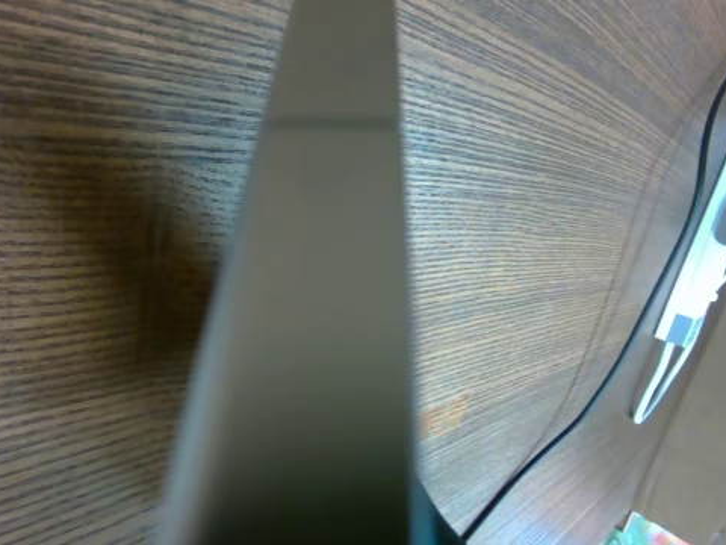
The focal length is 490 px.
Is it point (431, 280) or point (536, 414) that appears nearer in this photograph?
point (431, 280)

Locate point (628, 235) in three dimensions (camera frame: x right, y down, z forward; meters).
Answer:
(0.166, -0.023, 0.317)

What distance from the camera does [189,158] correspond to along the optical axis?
9.7 cm

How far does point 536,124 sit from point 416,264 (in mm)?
75

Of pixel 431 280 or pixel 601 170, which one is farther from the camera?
pixel 601 170

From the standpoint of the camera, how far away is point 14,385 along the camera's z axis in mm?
87

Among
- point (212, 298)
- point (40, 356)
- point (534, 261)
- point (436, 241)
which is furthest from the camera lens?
point (534, 261)

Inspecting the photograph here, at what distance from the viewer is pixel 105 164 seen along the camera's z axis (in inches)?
3.38

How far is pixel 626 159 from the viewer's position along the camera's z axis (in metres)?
0.270

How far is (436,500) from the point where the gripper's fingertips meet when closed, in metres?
0.175

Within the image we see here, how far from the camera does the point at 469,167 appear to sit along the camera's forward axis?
6.61 inches

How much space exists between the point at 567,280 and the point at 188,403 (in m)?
0.217

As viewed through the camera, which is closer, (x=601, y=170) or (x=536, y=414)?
(x=601, y=170)

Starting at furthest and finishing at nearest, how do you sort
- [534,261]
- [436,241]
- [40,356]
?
[534,261] → [436,241] → [40,356]

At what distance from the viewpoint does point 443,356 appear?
0.655 ft

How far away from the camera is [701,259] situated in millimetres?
452

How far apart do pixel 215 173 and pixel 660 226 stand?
35.5 centimetres

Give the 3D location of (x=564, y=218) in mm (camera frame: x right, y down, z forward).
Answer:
(95, -25, 238)

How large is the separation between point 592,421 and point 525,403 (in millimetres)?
173

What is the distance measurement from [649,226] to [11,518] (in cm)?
37.2

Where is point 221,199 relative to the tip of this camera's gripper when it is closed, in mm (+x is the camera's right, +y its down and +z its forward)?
(-24, -50, 10)

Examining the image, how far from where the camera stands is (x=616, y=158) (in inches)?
10.19

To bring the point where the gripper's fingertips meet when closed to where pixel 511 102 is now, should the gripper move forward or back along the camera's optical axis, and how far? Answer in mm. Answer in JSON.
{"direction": "forward", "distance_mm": 78}

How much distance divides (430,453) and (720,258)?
1.227ft

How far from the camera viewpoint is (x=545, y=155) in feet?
0.666

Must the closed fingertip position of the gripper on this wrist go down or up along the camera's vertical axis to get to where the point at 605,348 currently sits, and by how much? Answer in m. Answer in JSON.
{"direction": "down", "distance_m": 0.023}

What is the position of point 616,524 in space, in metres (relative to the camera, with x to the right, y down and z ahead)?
(0.387, 0.386, 0.770)
